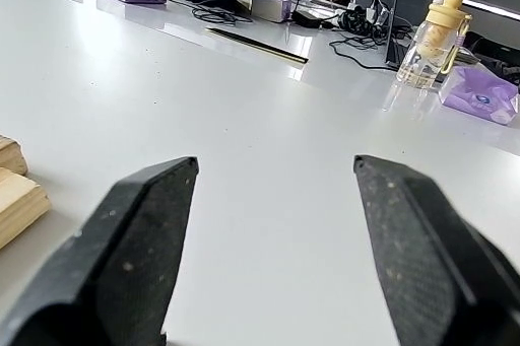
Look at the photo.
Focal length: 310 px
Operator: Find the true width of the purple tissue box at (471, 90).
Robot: Around 8.8 centimeters, I'd say.
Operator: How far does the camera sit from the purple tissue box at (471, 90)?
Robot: I'd say 57.8 centimeters.
